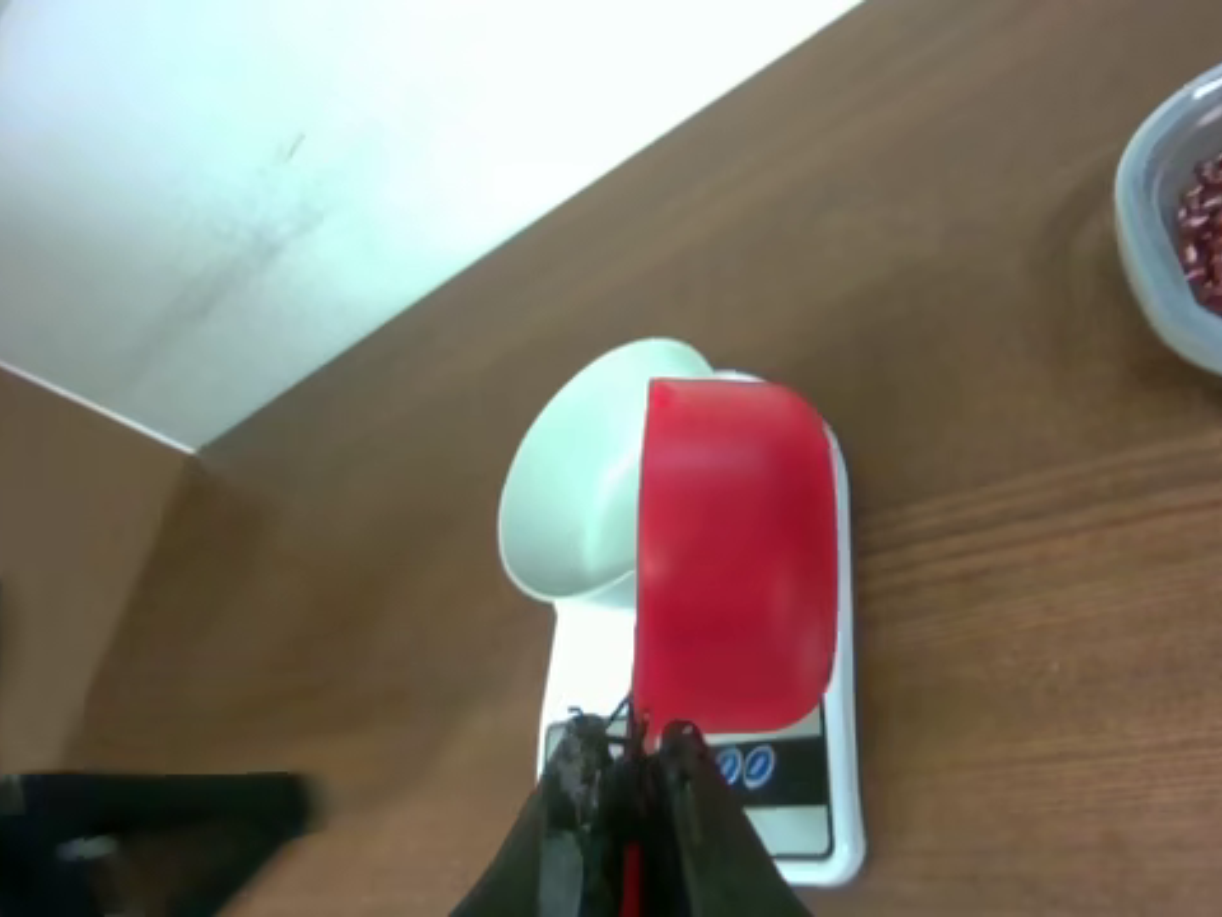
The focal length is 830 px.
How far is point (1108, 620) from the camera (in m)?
0.268
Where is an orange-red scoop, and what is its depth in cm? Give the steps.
Position in the image: (737, 495)
Edge pixels: (735, 383), (735, 732)
Apparent size = 732 - 383 = 349 px
Physical size ≈ 4.8 cm
Distance = focal length · physical size / apparent size = 830 · 4.8 / 349 = 11.4 cm
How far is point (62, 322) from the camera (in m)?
0.856
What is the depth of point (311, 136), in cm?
65.6
